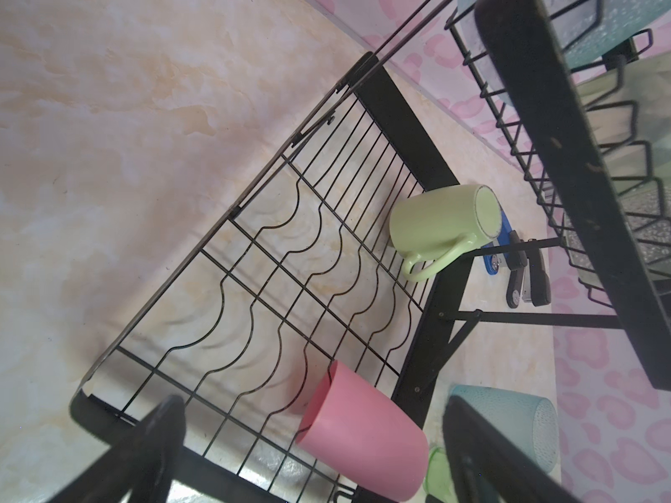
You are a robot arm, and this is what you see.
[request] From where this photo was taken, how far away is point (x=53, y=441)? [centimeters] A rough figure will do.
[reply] 18cm from the camera.
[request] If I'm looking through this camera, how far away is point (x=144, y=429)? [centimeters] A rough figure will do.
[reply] Approximately 7cm.
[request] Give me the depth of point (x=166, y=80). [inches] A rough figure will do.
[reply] Maybe 10in.
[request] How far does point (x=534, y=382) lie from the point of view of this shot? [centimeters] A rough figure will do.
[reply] Depth: 63cm.
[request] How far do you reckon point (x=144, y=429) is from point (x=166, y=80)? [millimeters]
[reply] 291mm
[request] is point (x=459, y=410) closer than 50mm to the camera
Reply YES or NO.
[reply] NO
